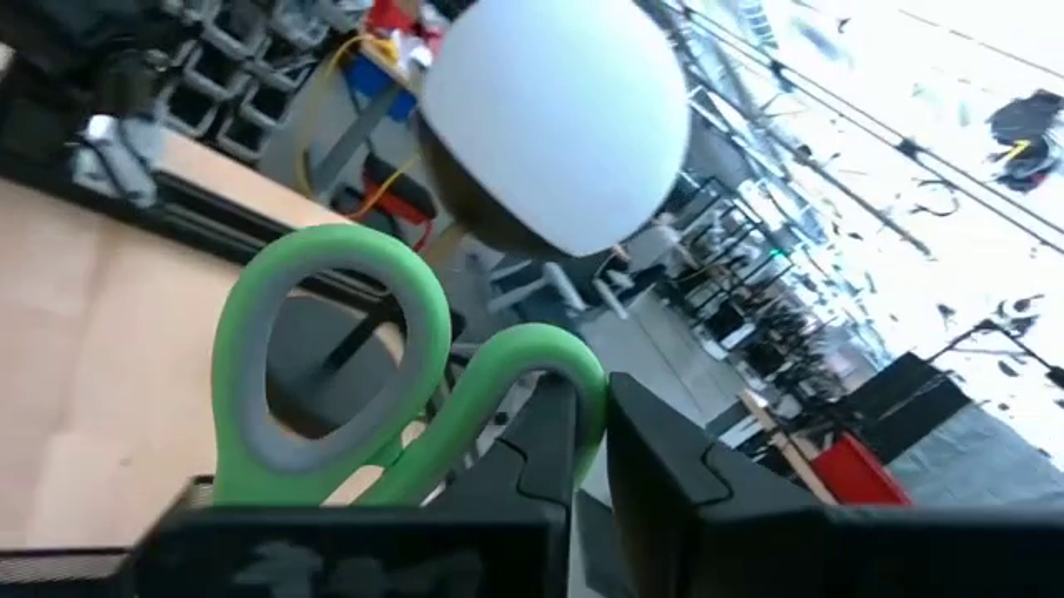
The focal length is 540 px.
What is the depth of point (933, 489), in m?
3.431
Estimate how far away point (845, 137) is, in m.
4.416
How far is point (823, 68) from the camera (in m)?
4.370
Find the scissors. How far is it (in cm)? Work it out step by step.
Location: (278, 470)
Endpoints: (330, 225), (330, 494)
Apparent span = 494 - 225 = 269 px
True span ≈ 4.9 cm
Distance = focal length * true span / apparent span = 540 * 4.9 / 269 = 9.8 cm
